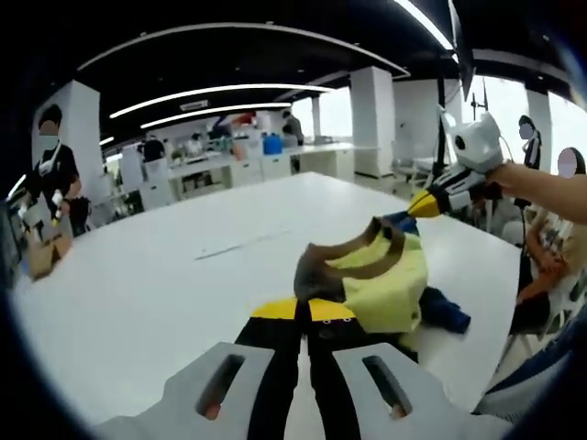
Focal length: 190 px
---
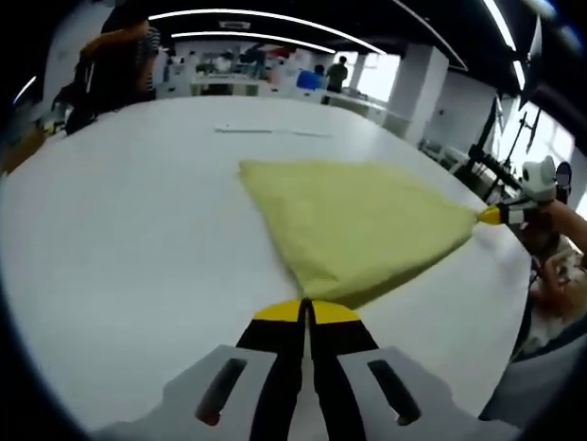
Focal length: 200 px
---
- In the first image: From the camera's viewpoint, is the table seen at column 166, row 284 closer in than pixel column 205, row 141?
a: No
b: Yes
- b
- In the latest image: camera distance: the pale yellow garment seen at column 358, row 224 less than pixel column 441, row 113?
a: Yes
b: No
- a
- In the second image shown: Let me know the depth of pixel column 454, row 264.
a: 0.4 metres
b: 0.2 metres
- b
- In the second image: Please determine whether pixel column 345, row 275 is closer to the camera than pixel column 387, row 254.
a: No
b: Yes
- b
